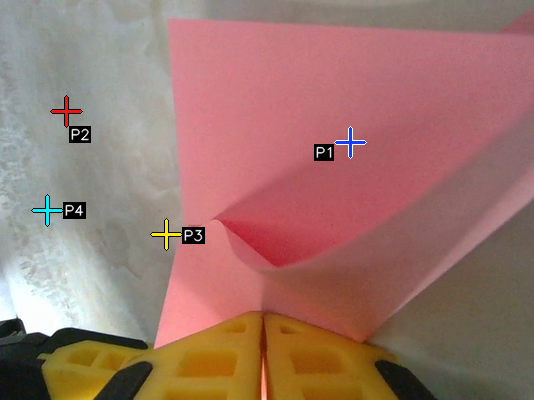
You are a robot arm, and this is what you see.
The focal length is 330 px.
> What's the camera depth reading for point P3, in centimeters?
12.1 cm
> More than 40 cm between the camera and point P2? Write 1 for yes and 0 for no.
0
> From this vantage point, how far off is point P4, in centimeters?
23.4 cm
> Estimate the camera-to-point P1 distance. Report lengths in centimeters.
6.1 cm
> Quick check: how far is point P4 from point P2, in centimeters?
10.9 cm
